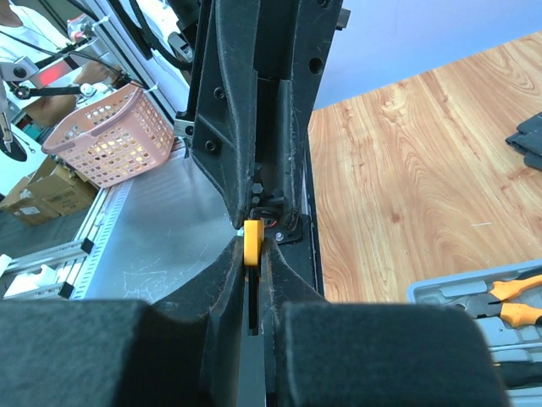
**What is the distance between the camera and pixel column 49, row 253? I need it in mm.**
776 millimeters

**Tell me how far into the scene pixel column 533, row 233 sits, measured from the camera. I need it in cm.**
37.9 centimeters

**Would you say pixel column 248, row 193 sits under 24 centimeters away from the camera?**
yes

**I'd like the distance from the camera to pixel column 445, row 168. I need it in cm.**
49.0 centimeters

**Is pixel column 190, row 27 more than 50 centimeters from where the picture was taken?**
no

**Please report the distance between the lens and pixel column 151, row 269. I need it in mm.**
614 millimeters

